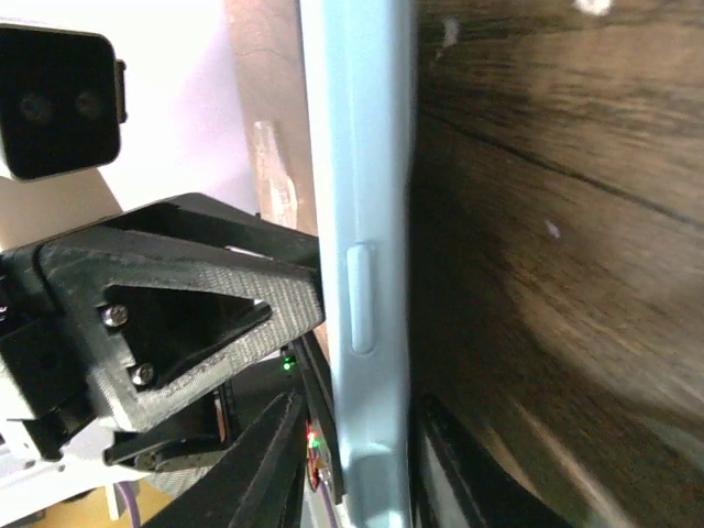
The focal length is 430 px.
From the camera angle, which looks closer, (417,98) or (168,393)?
(417,98)

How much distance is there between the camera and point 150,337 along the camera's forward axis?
13.7 centimetres

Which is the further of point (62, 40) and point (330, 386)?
point (330, 386)

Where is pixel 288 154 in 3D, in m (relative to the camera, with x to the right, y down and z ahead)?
(-0.037, -0.067, 0.263)

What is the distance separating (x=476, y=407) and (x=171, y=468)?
302 millimetres

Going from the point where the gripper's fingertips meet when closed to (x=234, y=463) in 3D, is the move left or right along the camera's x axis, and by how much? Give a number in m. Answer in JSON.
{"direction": "left", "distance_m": 0.019}

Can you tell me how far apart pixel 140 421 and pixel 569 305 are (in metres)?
0.133

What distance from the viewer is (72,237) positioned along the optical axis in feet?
0.412

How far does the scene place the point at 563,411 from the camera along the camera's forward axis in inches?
2.79

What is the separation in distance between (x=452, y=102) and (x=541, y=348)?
49mm

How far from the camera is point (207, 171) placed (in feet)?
1.873

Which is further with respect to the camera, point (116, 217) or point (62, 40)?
point (116, 217)

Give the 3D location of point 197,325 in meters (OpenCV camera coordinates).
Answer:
(-0.057, 0.023, 0.159)

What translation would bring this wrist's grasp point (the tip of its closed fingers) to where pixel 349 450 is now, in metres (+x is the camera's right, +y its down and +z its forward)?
(-0.002, -0.001, -0.019)

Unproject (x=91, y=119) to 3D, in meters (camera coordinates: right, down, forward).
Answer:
(-0.086, -0.048, 0.142)

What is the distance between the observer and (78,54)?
0.133m

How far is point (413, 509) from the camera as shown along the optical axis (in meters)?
0.088

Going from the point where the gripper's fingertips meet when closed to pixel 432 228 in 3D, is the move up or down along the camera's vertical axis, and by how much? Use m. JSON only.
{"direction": "up", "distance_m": 0.043}

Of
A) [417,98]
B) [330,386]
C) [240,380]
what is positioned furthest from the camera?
[240,380]

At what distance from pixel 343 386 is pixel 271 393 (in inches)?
12.00

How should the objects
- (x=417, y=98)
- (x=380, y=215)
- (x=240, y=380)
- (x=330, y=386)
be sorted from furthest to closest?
(x=240, y=380), (x=330, y=386), (x=417, y=98), (x=380, y=215)

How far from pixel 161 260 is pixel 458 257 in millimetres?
81

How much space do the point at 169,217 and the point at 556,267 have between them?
0.138 metres

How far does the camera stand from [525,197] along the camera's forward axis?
69 millimetres

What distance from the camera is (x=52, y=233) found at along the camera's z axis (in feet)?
0.485

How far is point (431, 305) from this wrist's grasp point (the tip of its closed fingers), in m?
0.035

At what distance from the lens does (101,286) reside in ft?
0.402
